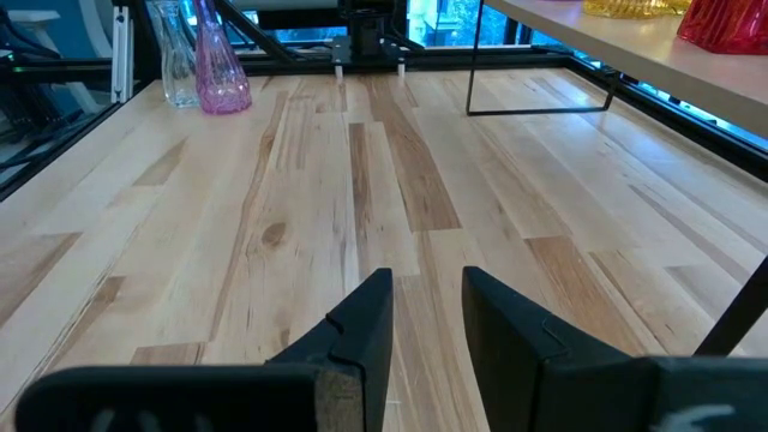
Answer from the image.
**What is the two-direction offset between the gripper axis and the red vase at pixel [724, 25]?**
17.2 centimeters right, 7.9 centimeters up.

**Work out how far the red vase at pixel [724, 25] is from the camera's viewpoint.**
About 21.2 centimeters.

